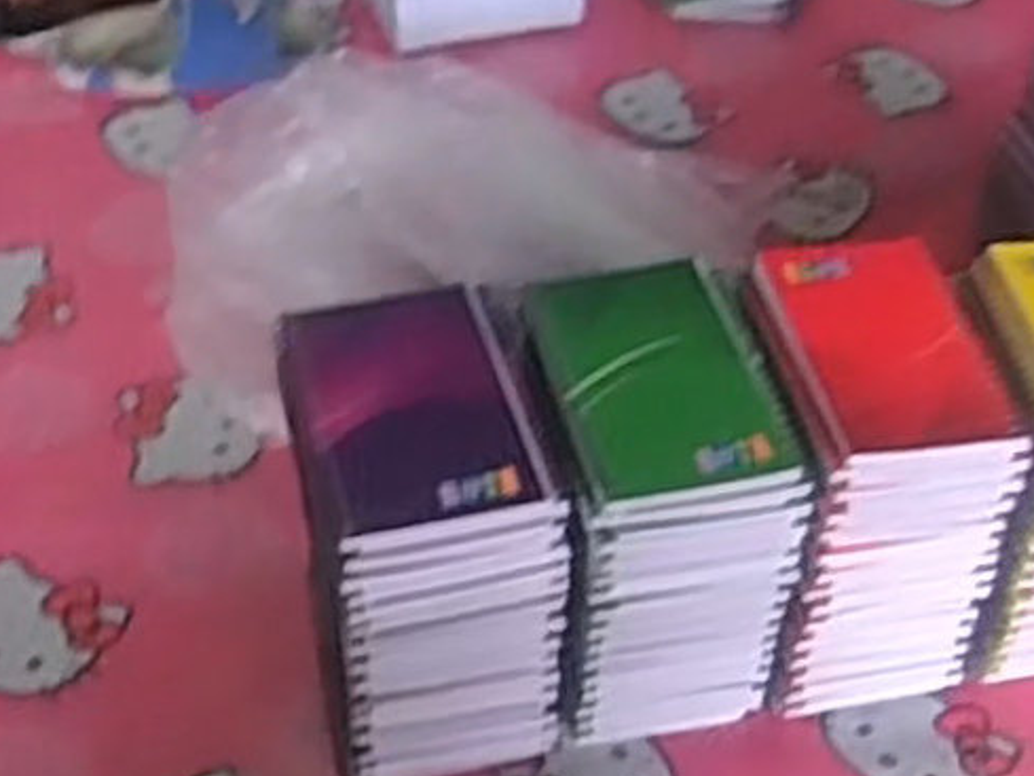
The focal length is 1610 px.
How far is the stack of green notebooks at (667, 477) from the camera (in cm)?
71.9
